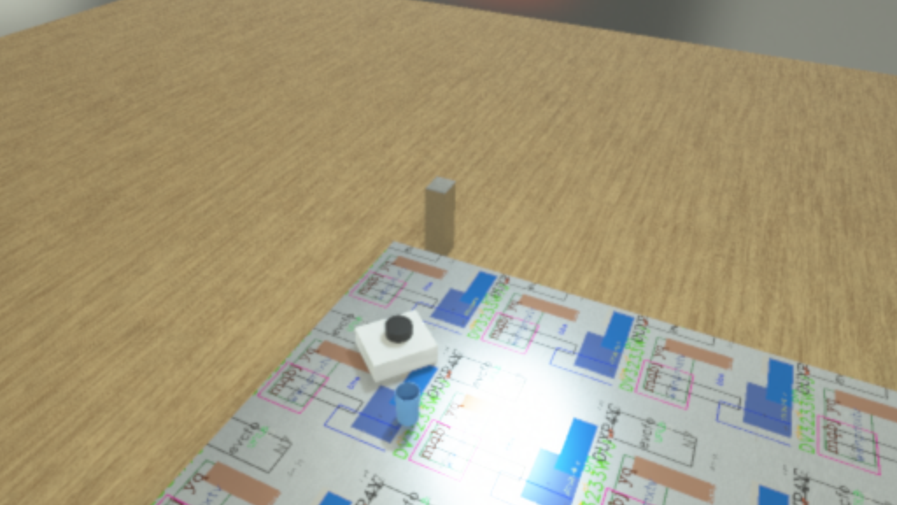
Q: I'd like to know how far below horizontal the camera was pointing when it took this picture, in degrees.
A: 37°
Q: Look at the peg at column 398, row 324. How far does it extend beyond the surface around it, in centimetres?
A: 1.9 centimetres
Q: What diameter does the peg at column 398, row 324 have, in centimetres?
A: 4.7 centimetres
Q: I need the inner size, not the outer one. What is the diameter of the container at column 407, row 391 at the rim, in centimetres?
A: 3.5 centimetres
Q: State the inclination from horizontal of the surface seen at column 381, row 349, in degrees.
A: 1°
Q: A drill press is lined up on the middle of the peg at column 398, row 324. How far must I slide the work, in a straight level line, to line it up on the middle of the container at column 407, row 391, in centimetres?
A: 14.2 centimetres
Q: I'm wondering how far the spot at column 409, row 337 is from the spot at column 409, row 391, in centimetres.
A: 10.8 centimetres
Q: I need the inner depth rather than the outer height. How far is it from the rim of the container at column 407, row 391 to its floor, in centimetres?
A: 5.5 centimetres
